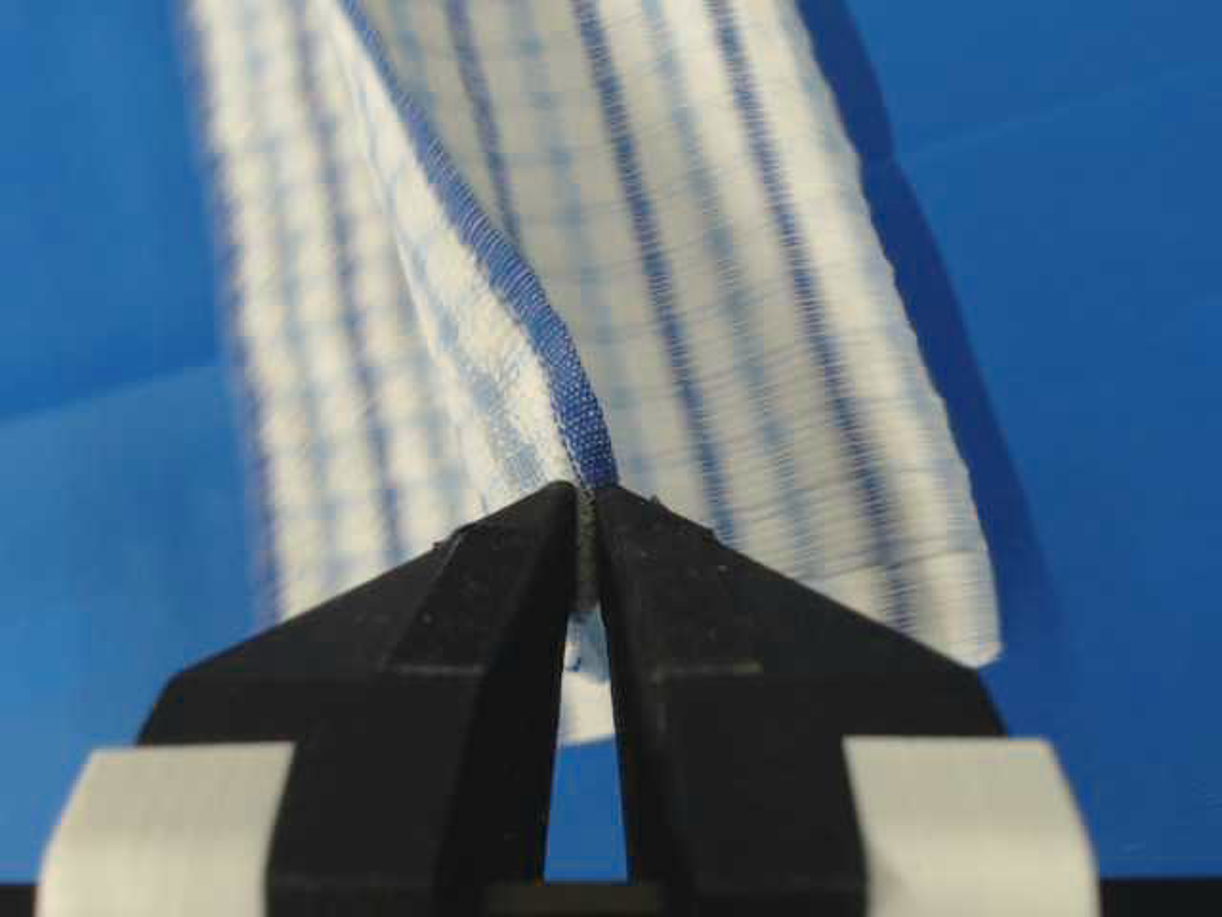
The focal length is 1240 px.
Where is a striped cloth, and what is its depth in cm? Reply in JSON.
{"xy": [545, 239], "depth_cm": 24.9}
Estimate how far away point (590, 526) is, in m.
0.143
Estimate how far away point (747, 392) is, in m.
0.231
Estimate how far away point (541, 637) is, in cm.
11.3
